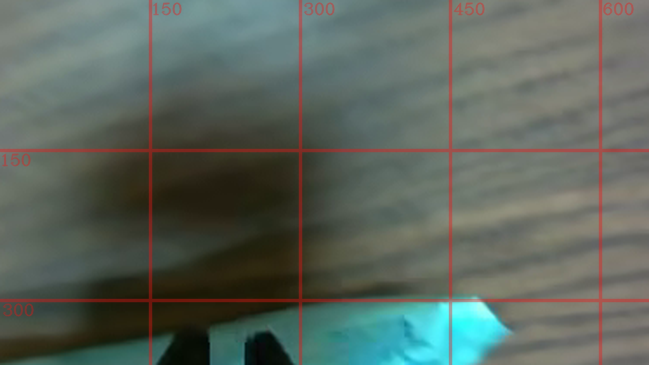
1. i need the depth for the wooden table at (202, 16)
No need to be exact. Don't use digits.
thirteen centimetres
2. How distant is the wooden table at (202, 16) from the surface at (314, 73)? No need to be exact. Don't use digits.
three centimetres
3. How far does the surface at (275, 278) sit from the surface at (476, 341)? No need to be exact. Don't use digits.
five centimetres
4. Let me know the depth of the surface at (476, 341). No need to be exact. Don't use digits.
fourteen centimetres
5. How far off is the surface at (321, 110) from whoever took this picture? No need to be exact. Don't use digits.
thirteen centimetres
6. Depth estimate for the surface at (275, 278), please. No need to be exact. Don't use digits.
fourteen centimetres
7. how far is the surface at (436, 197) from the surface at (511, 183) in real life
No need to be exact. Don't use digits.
two centimetres
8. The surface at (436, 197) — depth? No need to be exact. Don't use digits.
fourteen centimetres
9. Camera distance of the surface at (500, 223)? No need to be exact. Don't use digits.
fourteen centimetres
